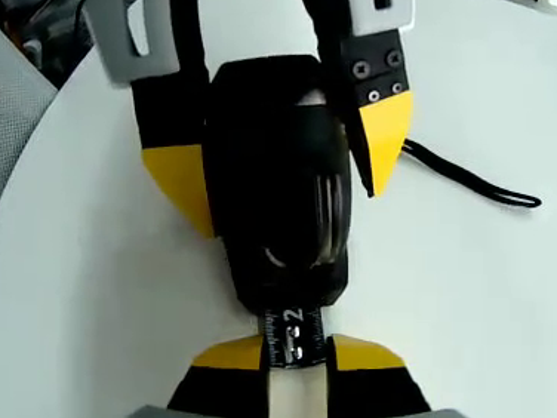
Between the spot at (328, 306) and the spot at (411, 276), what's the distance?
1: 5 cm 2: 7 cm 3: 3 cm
1

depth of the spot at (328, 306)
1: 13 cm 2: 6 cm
1

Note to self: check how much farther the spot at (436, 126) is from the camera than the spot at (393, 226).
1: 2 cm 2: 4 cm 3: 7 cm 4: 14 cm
2

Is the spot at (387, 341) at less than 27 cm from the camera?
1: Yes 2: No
1

